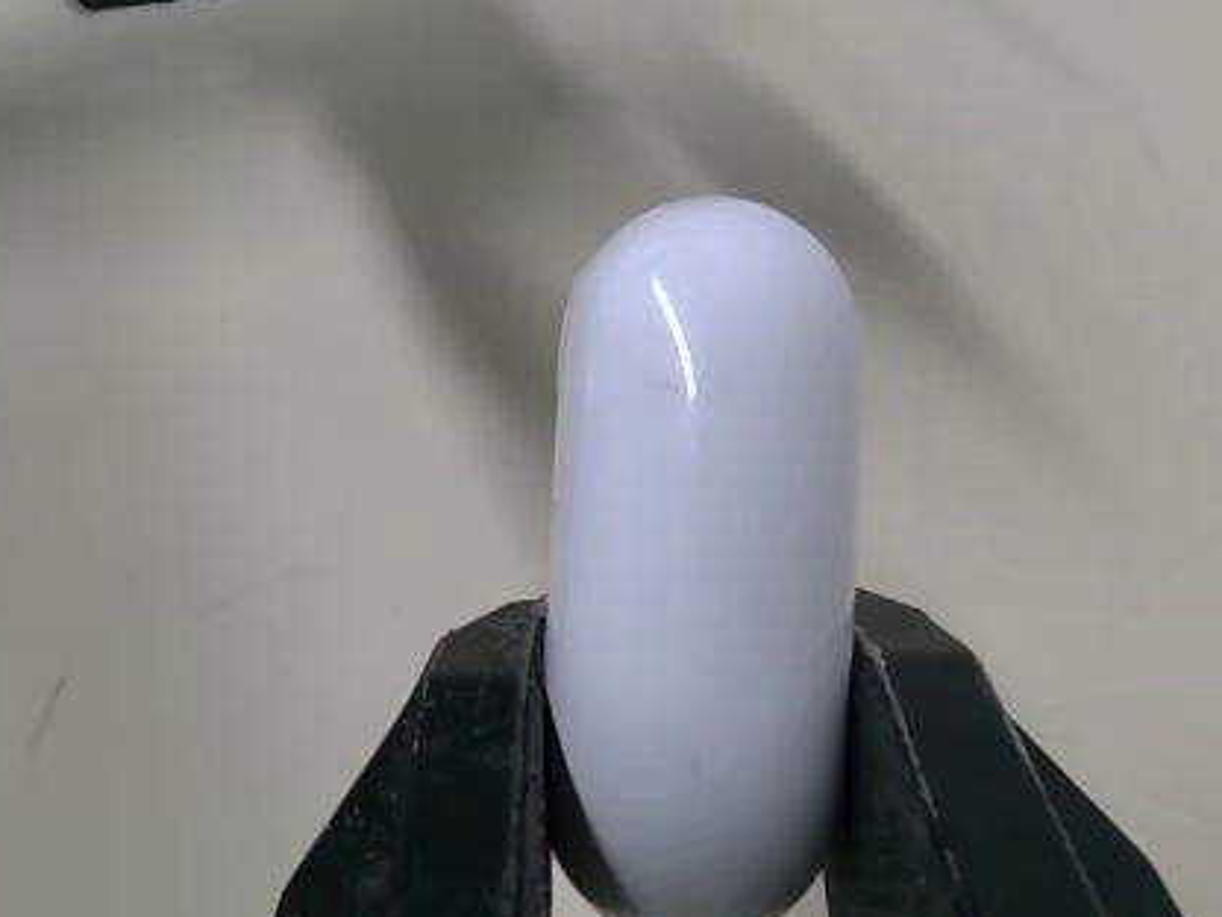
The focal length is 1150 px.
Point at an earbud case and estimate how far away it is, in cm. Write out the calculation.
Position in the image: (706, 545)
Opposite edges: (552, 564), (854, 576)
Size in the image = sqrt((854 - 552)^2 + (576 - 564)^2) = 302 px
True size ≈ 2.0 cm
Depth = focal length * true size / size in the image = 1150 * 2.0 / 302 = 7.6 cm
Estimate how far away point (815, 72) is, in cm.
25.6
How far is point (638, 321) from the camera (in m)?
0.075
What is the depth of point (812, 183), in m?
0.240
